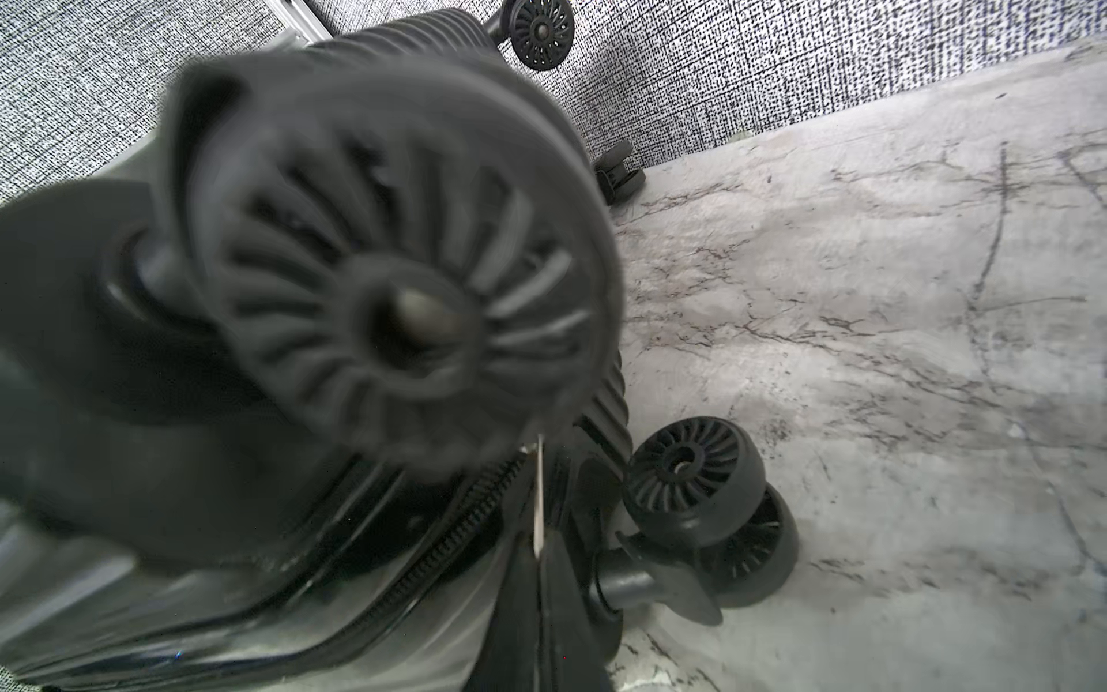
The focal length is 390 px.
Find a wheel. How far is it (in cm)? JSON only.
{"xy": [693, 484], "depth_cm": 12.9}
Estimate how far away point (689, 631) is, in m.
0.150
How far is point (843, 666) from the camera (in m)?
0.121
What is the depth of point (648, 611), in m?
0.164
